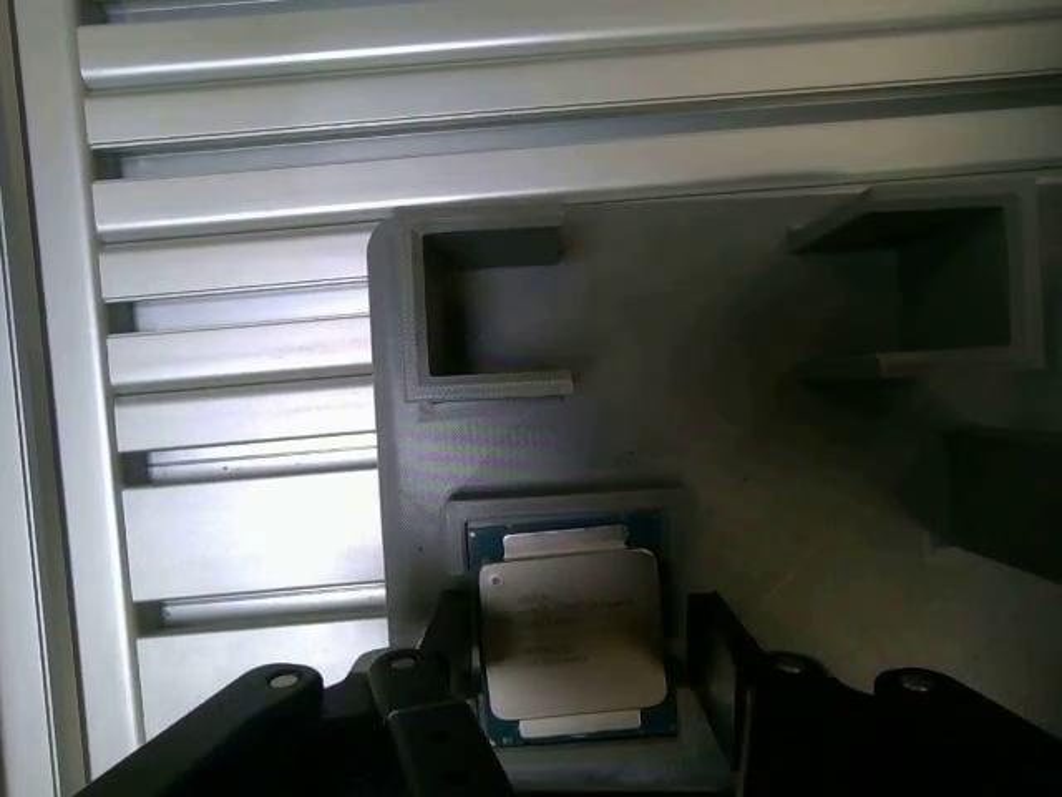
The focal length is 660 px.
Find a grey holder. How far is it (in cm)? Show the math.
Pixel: (959, 236)
Edge pixels: (910, 186), (922, 373)
Size in the image = √((922 - 910)² + (373 - 186)²) = 187 px
True size ≈ 3.7 cm
Distance from the camera = focal length × true size / size in the image = 660 × 3.7 / 187 = 13.1 cm
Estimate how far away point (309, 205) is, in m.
0.165
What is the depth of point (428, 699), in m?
0.091
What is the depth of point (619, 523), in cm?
15.0
